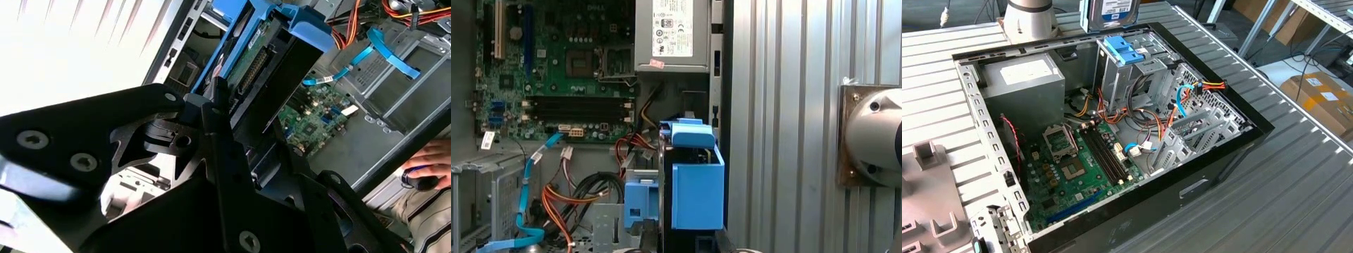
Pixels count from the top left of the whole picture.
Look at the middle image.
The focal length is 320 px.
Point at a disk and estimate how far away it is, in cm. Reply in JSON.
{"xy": [695, 192], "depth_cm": 11.9}
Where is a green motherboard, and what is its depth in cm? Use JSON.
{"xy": [557, 60], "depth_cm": 47.4}
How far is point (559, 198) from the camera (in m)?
0.420
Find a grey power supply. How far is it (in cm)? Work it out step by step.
Pixel: (672, 16)
Endpoints: (636, 7), (708, 9)
Span in pixels = sqrt((708 - 636)^2 + (9 - 7)^2) = 72 px
Actual span: about 7.5 cm
Distance = focal length * actual span / span in pixels = 320 * 7.5 / 72 = 33.3 cm
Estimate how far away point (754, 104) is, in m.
0.495
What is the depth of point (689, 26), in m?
0.335
